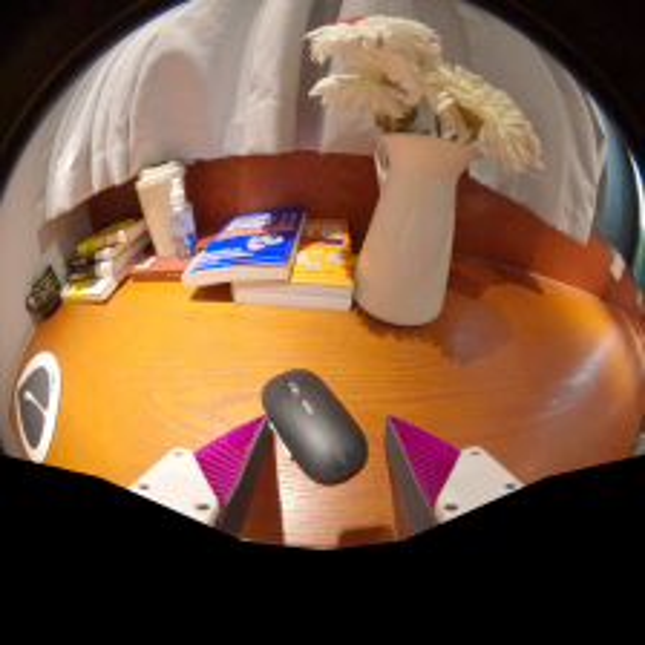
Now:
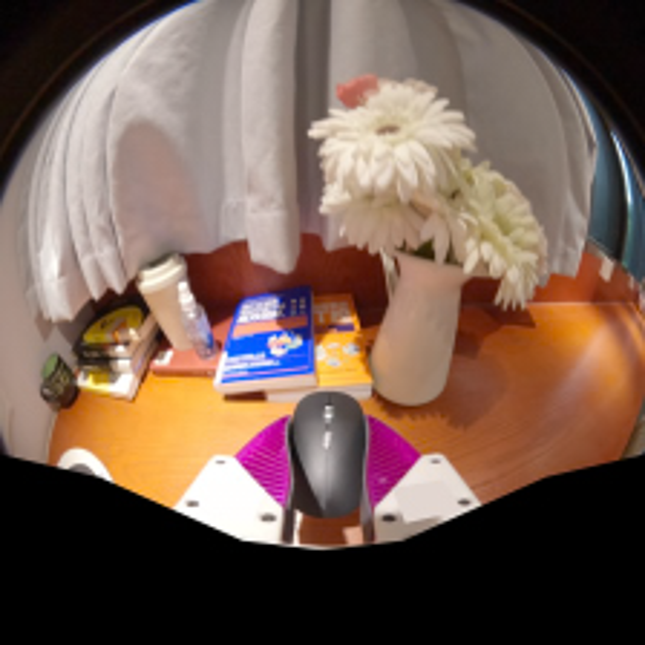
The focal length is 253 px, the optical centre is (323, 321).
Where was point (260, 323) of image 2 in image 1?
[246, 230]
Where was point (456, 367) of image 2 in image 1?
[455, 301]
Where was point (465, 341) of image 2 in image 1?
[466, 283]
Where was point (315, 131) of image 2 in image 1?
[308, 35]
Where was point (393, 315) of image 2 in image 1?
[381, 209]
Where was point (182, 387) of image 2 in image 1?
[155, 289]
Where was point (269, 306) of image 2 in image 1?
[259, 219]
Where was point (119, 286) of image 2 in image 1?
[119, 180]
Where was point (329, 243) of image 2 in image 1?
[323, 145]
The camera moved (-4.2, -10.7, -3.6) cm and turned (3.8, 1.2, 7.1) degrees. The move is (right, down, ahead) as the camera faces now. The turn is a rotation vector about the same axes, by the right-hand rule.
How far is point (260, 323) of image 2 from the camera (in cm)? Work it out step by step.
In image 1: (246, 230)
Lens distortion: too large to triangulate
Estimated depth ≈ 40.8 cm
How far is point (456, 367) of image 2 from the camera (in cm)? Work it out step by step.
In image 1: (455, 301)
Lens distortion: too large to triangulate
Estimated depth ≈ 38.6 cm
